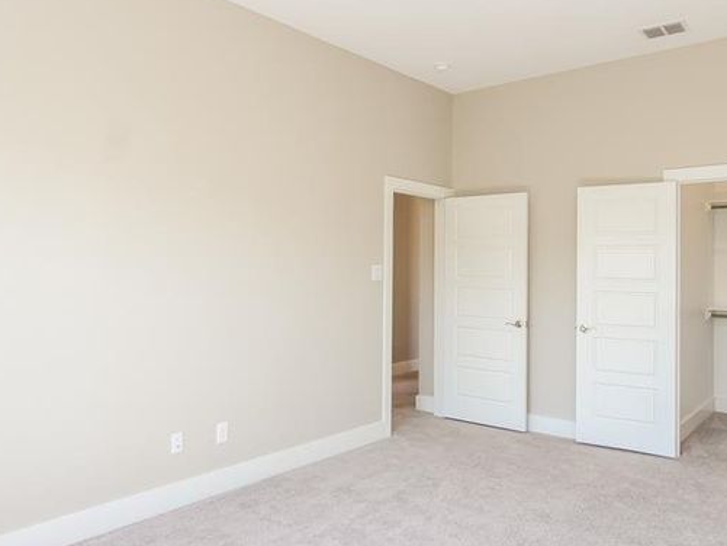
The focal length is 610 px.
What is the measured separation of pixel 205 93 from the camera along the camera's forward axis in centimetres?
378

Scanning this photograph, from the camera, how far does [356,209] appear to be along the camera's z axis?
4851 millimetres

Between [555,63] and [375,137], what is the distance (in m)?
1.60

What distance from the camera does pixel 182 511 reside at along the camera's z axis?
3604 mm

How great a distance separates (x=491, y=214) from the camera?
5.47m

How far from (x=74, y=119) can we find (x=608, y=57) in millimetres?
3898

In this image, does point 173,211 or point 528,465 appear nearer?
point 173,211

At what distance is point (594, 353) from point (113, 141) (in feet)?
12.5

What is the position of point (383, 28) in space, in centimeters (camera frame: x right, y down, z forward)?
(15, -173, 430)

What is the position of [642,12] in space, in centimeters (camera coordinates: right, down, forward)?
(183, -171, 390)

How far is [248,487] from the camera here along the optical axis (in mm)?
3980

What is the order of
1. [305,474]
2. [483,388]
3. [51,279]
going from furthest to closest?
1. [483,388]
2. [305,474]
3. [51,279]

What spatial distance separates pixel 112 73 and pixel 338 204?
187cm

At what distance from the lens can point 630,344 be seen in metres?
4.71

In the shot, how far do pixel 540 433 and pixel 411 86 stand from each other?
3229mm

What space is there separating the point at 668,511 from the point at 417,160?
11.0ft

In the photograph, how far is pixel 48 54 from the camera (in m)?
3.09

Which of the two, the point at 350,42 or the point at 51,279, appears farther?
the point at 350,42

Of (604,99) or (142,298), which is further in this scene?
(604,99)

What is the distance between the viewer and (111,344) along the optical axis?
3.36 metres

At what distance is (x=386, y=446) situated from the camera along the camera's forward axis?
4.86m

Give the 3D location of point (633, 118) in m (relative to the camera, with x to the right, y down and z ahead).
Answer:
(2.16, -1.24, 4.79)

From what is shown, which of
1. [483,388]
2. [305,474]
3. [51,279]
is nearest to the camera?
[51,279]
